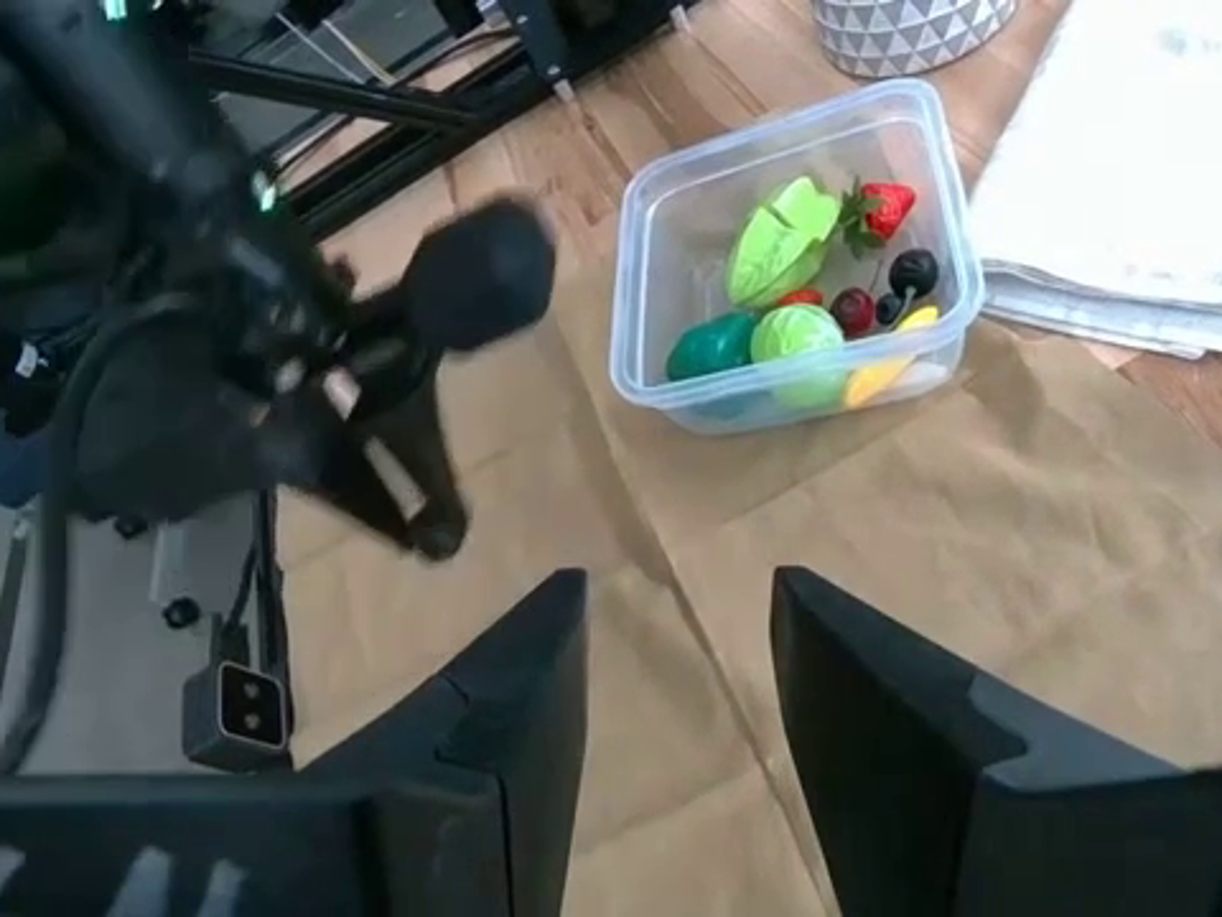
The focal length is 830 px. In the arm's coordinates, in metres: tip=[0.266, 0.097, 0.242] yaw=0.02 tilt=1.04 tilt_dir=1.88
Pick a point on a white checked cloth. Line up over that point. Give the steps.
White checked cloth: at (1210, 103)
Where the gripper would land: (947, 878)
Error right in the picture ≈ 0.195 m
Error up in the picture ≈ 0.322 m
Picture right, in the arm's axes = (cos(yaw), sin(yaw)) = (cos(0.02), sin(0.02)) = (1.000, 0.020)
Picture up, in the arm's axes = (-sin(yaw), cos(yaw)) = (-0.020, 1.000)
Move = error right * picture right + error up * picture up = 0.195 * (1.000, 0.020) + 0.322 * (-0.020, 1.000) = (0.189, 0.326) m
Target = tip + move = (0.266, 0.097) + (0.189, 0.326) = (0.455, 0.423) m
Length of the move = sqrt(0.189^2 + 0.326^2) = 0.377 m
Already lined up (within 0.02 m)? 0.377 >= 0.02, so no
